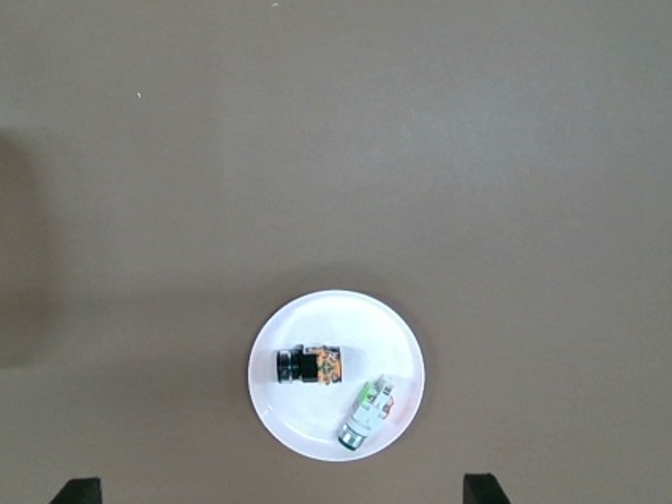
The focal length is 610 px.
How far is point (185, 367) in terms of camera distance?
0.66m

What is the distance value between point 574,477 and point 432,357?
0.21 meters

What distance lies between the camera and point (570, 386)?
65.5cm

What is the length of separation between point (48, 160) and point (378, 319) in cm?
38.6

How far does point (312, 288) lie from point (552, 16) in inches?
14.51

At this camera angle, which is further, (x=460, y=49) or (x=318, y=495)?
(x=318, y=495)

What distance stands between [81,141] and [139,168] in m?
0.07

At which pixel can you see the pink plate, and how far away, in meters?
[336, 327], 0.646 meters

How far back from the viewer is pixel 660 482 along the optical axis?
0.66 metres

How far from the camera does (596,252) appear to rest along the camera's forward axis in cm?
64.3

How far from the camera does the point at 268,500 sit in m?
0.67

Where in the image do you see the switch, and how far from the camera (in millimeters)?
(305, 362), 628 millimeters

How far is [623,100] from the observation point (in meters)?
0.63

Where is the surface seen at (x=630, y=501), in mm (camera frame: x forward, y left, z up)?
(666, -322, -274)

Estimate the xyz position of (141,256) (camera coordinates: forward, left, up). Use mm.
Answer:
(645, 207, -5)

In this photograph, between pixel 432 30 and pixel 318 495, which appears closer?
pixel 432 30

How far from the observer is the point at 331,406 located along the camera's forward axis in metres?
0.65

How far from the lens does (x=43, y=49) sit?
627 mm
